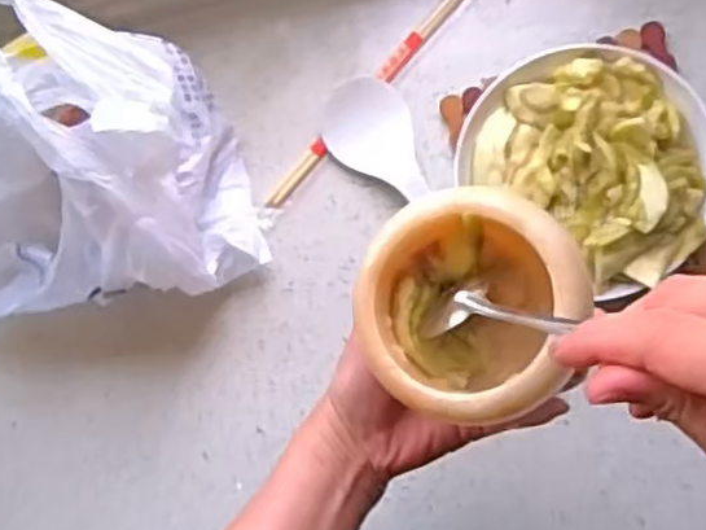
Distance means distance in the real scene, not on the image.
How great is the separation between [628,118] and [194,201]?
0.30 m

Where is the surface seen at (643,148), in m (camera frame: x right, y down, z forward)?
(0.191, -0.076, 0.579)

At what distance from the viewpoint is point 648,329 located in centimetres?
27.1

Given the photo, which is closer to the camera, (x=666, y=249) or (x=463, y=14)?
(x=666, y=249)

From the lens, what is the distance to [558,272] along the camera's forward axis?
1.190 feet

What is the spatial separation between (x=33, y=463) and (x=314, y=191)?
315mm

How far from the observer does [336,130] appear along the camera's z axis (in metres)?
0.66

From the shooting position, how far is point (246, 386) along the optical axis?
2.197ft

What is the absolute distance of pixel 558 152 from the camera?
610mm

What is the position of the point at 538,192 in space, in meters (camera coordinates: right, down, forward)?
(0.130, -0.050, 0.614)

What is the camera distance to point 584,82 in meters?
0.61

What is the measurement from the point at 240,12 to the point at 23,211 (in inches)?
8.90

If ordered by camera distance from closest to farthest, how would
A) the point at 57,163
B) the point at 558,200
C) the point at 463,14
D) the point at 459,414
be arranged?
the point at 459,414
the point at 57,163
the point at 558,200
the point at 463,14

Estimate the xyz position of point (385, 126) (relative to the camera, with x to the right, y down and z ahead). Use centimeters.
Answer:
(2.4, -10.4, 66.1)

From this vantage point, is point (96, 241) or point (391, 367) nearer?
point (391, 367)

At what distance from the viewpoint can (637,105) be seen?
59.7 cm

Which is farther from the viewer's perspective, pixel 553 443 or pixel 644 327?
pixel 553 443

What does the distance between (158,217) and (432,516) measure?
0.30 m

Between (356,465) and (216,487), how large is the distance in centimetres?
24.5

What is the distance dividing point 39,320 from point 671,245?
47.8 centimetres

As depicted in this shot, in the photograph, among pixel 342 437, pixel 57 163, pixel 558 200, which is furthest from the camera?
pixel 558 200

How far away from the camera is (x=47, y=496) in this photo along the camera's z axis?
0.68 meters

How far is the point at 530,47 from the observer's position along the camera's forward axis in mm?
660
